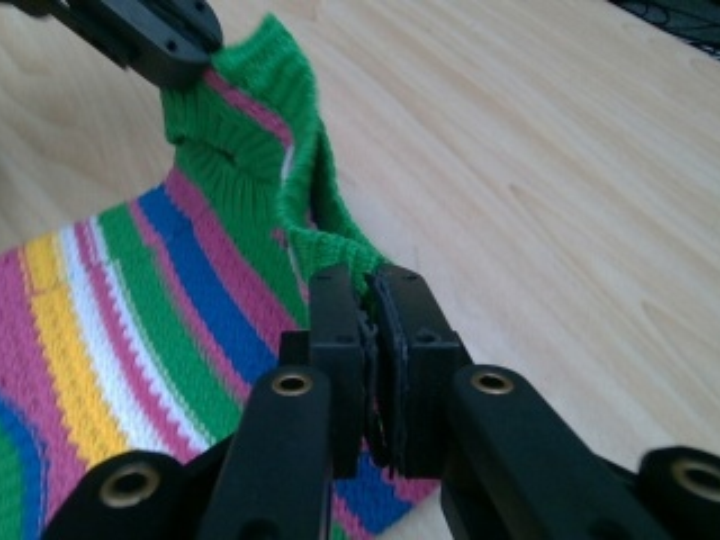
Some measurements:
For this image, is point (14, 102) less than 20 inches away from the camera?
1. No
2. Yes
2
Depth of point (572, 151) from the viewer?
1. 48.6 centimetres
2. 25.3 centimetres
2
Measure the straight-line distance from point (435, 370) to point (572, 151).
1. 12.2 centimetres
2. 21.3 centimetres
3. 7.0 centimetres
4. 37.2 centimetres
2
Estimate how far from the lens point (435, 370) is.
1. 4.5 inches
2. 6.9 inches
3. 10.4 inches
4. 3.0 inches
4
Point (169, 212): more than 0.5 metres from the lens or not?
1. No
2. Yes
1
